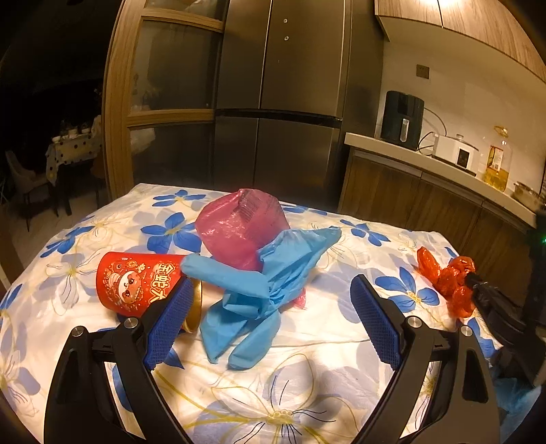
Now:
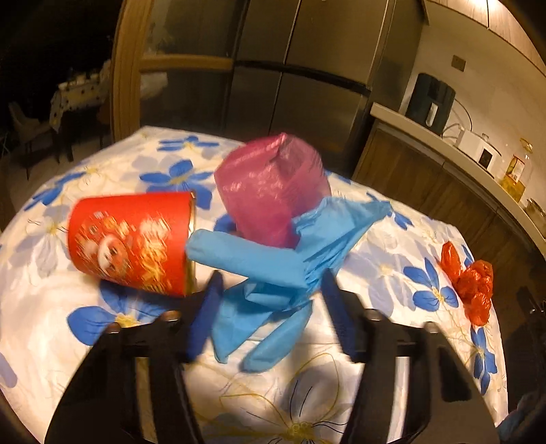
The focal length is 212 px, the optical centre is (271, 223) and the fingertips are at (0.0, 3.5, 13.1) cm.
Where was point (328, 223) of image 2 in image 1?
[287, 250]
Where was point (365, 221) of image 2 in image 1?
[320, 245]
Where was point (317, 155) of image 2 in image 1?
[273, 199]
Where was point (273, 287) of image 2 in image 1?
[243, 297]
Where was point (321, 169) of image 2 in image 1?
[278, 209]
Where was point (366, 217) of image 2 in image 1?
[319, 241]
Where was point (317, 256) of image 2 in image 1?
[281, 277]
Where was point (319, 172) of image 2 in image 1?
[274, 212]
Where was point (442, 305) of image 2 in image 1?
[418, 305]
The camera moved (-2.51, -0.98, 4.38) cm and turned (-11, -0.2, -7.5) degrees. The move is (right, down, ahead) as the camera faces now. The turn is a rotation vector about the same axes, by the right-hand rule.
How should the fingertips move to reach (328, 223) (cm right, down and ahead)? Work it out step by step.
Match in image 1: (287, 250)
Lens distortion: small
With the camera's turn undone = (287, 250) rotated by (11, 0.2, 7.5) degrees = (287, 211)
Parallax in x = 287 - 328 = -41 px
Pixels from centre = 287 - 271 = 16 px
Depth = (focal length * move right - pixels from centre * move ahead) / parallax = (212 * (-2.51) - 16 * 4.38) / (-41) = (-532.12 - 70.08) / (-41) = -602.2 / (-41) = 14.7 cm
Right of the camera = (x - centre x) * depth / focal length = (328 - 271) * 14.7 / 212 = 4.0 cm
Down from the camera = (y - centre y) * depth / focal length = (223 - 223) * 14.7 / 212 = 0.0 cm
From the fingertips = (right, down, depth) - fingertips = (4.0, 0.0, 14.7) - (0.0, 3.5, 13.1) = (4.0, -3.5, 1.6) cm
Between the fingers? no
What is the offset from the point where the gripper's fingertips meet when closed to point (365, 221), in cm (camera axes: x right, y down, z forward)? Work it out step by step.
Match in image 1: (320, 245)
Lens distortion: too large to triangulate
Depth by eye ≈ 14.5 cm
Right of the camera ≈ 6.9 cm
Down from the camera ≈ -0.1 cm
From the fingertips = (right, down, depth) - fingertips = (6.9, -0.1, 14.5) - (0.0, 3.5, 13.1) = (6.9, -3.6, 1.4) cm
Between the fingers? no
